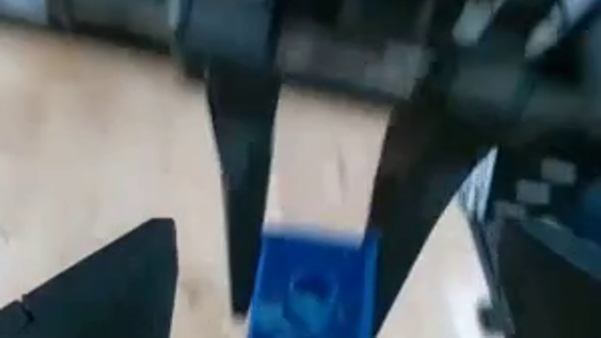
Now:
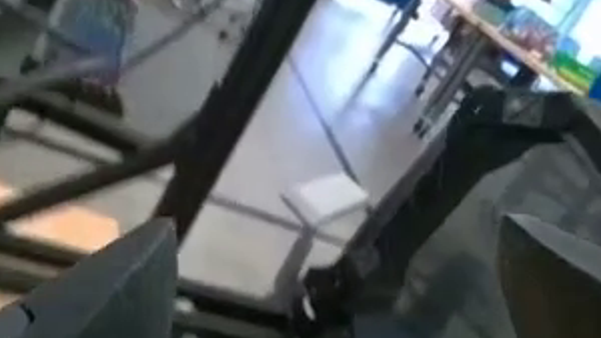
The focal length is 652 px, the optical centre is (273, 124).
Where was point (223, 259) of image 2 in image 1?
hidden
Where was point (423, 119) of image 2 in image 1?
out of view
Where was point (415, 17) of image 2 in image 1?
out of view
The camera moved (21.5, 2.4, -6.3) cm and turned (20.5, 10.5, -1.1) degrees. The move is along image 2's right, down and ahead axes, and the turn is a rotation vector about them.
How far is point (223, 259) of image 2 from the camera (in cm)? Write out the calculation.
Same point in image 1: hidden, so can't triangulate
Depth: about 233.9 cm
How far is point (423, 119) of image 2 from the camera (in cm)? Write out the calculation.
Same point in image 1: out of view, so can't triangulate
Depth: about 494.9 cm
